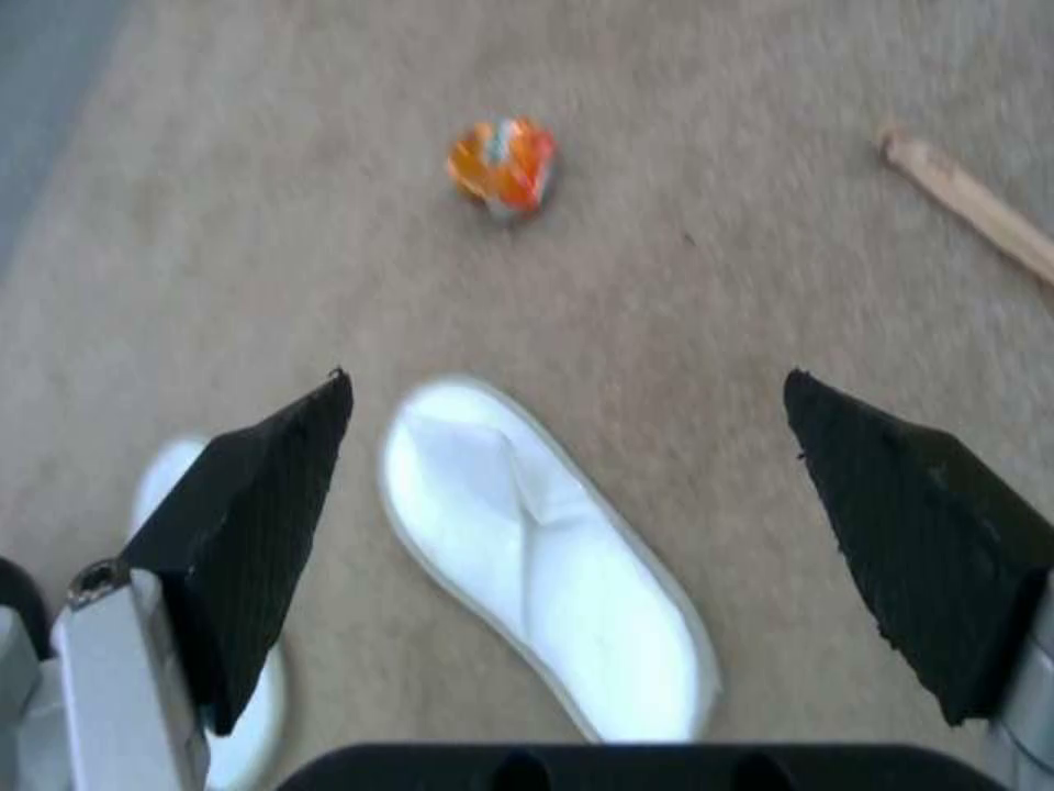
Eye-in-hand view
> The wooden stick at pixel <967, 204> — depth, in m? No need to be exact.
It's 0.32 metres away.
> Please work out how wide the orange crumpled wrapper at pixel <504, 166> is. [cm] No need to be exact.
Approximately 9 centimetres.
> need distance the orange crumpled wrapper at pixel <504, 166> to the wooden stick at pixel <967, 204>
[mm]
About 319 millimetres, straight-line.
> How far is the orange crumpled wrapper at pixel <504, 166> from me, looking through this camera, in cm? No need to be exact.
The orange crumpled wrapper at pixel <504, 166> sits about 44 centimetres away.
